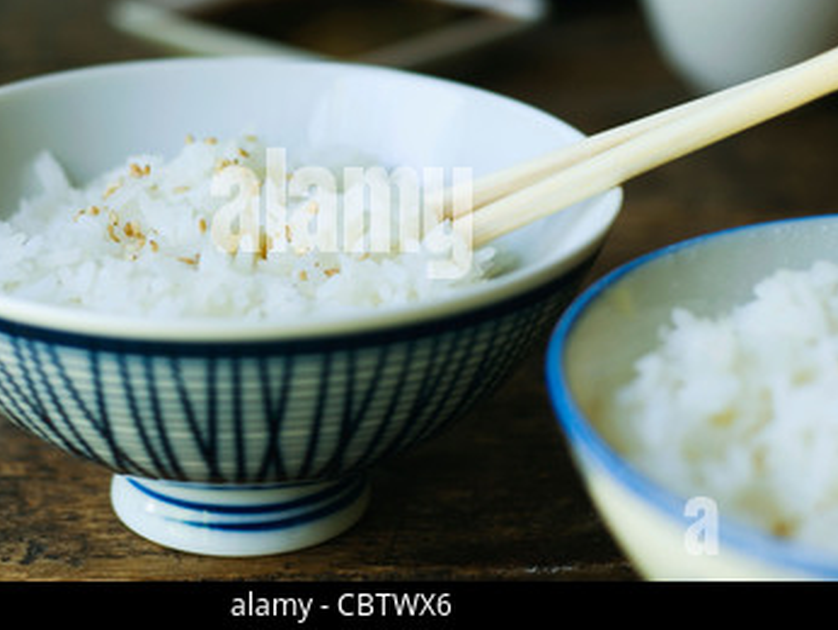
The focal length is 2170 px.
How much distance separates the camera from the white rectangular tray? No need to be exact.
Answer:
The white rectangular tray sits about 22 inches away.
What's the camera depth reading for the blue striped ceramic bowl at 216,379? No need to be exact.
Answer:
The camera is 12 inches from the blue striped ceramic bowl at 216,379.
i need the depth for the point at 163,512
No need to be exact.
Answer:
14 inches, roughly.
